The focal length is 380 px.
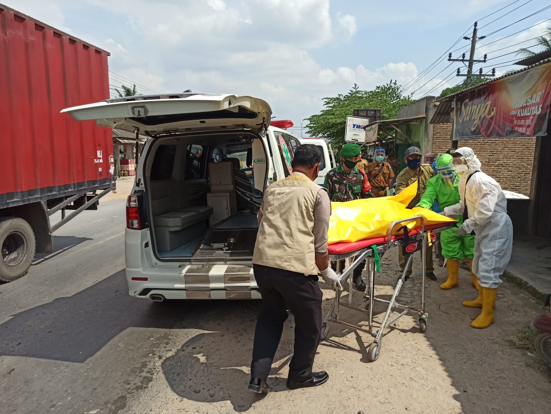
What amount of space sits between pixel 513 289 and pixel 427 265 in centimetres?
104

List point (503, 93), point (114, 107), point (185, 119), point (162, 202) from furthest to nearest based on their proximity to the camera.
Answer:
point (503, 93), point (162, 202), point (185, 119), point (114, 107)

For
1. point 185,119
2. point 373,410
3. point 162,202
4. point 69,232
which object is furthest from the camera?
point 69,232

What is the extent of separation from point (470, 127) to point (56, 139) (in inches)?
286

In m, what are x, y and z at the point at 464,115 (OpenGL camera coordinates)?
(3.74, 1.82, -7.43)

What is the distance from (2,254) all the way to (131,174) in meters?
23.1

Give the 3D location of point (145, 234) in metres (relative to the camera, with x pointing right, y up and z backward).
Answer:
(-1.34, -0.28, -3.87)

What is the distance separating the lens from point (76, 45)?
256 inches

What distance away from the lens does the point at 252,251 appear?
4.04m

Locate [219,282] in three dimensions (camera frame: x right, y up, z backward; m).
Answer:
(-0.53, -0.71, -3.57)

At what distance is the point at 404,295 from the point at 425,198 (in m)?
1.23

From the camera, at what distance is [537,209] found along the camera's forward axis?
7.37 m

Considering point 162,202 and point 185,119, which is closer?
point 185,119

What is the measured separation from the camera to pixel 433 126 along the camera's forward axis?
14492mm

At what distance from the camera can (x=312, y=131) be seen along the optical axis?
1005 inches

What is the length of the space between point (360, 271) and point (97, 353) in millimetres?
3089

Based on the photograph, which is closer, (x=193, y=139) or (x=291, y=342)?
(x=291, y=342)

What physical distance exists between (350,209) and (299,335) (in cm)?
119

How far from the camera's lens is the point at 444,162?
4.57 meters

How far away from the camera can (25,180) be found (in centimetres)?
534

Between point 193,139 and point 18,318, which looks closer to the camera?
point 18,318

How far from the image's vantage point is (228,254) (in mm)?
4020

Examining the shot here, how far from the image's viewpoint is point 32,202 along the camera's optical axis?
18.2 feet
